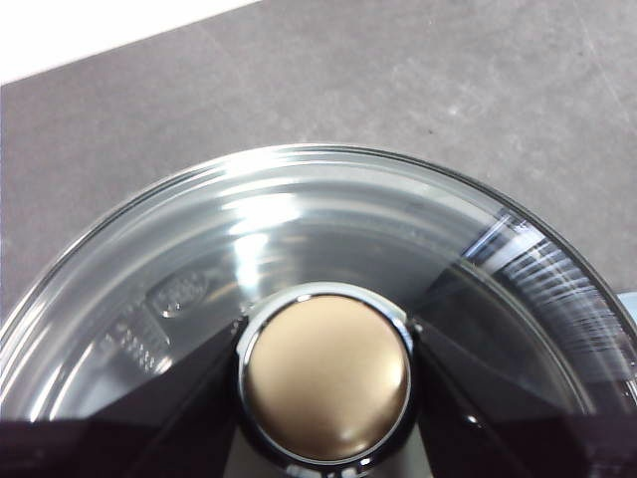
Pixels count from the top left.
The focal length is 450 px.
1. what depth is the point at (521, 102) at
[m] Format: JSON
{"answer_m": 0.456}
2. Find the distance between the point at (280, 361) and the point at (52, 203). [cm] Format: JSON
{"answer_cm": 35.9}
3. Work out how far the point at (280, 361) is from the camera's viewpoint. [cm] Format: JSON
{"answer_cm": 9.7}
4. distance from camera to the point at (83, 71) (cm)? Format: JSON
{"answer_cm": 47.6}
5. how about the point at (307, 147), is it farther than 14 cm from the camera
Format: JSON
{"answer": true}
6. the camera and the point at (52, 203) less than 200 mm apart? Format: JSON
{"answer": false}
